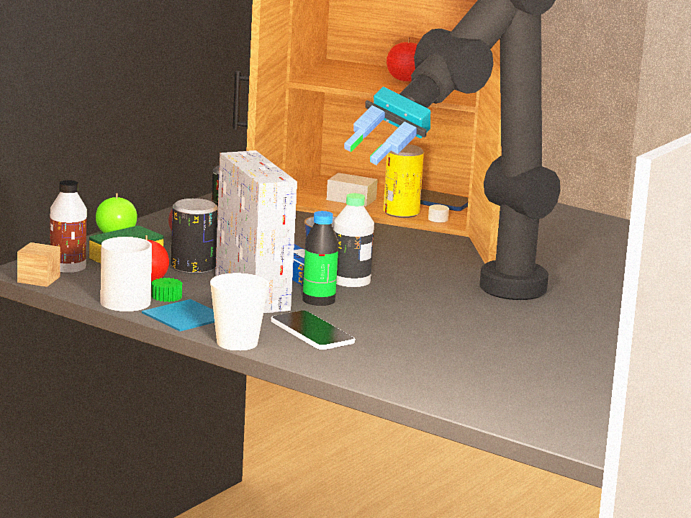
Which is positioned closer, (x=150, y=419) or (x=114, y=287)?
(x=114, y=287)

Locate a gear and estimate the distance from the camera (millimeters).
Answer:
[166,289], 3229 millimeters

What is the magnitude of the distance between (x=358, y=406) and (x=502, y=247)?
519 mm

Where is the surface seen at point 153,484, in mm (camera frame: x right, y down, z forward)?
(-395, 465, 4223)

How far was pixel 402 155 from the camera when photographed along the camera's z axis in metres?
3.64

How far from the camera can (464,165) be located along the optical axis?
3815 millimetres

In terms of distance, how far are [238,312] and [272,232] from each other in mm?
192

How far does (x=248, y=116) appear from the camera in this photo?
11.488 ft

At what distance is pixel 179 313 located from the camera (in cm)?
317.8

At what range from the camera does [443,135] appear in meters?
3.81

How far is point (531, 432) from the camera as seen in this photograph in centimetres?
282.3

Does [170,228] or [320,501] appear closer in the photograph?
[170,228]

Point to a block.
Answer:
[38, 264]

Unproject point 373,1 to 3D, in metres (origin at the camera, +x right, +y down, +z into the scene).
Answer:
(0.052, -0.474, 3.776)

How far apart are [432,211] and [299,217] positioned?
23.8 centimetres

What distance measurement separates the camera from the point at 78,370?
392.8 centimetres

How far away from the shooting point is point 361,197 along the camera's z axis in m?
3.33

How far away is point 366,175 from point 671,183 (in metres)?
1.31

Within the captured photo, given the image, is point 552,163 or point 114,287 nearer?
point 114,287
